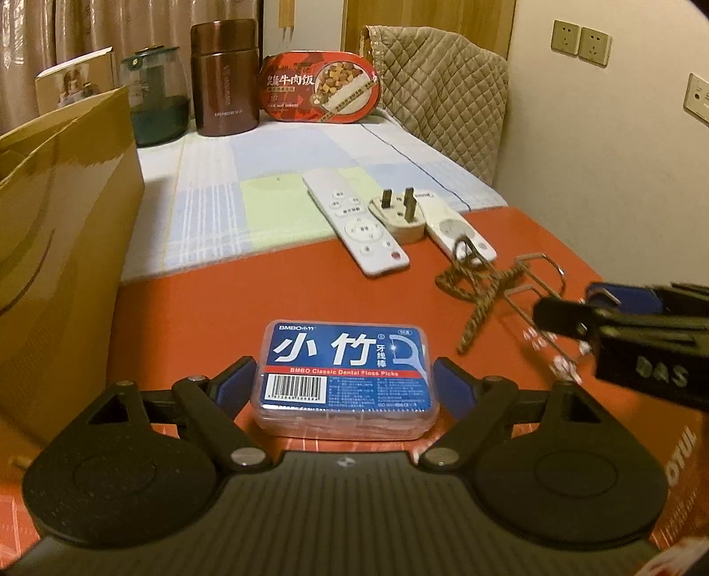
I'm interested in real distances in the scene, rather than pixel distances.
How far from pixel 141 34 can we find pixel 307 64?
103.8cm

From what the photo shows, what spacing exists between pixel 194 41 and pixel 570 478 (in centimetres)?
59.0

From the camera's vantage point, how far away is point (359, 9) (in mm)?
500

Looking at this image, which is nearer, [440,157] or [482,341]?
[482,341]

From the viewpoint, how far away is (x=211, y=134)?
0.462 metres

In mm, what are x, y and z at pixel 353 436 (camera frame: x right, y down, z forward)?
(3, 69, 137)

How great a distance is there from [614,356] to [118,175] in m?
0.360

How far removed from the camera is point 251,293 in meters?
0.224

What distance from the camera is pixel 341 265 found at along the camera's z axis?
252 millimetres

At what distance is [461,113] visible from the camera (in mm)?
686

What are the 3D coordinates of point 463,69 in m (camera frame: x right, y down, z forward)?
(0.274, -0.492, 0.619)

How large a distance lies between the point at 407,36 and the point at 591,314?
25.84 inches

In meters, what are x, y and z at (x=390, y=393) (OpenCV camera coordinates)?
(0.019, 0.047, 0.134)

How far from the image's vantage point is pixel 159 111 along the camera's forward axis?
0.415 metres

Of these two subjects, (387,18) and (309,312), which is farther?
(387,18)

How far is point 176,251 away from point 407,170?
283mm

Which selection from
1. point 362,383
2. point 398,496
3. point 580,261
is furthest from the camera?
point 580,261

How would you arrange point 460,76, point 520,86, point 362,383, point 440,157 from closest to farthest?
point 362,383 < point 440,157 < point 460,76 < point 520,86

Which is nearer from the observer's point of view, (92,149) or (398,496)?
(398,496)

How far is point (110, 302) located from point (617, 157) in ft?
2.989

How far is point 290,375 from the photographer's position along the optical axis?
138 millimetres

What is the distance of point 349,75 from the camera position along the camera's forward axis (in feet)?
1.569

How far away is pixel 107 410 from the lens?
0.070m
